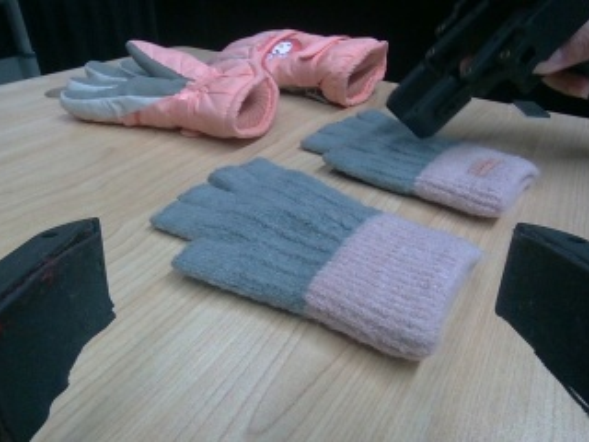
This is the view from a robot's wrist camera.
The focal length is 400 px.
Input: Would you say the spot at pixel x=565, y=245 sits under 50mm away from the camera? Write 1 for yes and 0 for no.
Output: 0
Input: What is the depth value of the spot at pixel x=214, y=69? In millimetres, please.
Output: 357mm
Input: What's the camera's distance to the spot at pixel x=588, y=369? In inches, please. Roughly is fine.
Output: 3in
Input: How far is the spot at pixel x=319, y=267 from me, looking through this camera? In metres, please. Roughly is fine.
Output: 0.18m
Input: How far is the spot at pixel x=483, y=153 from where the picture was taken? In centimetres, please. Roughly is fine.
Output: 28cm
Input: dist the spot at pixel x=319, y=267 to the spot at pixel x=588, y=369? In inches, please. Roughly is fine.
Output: 4in
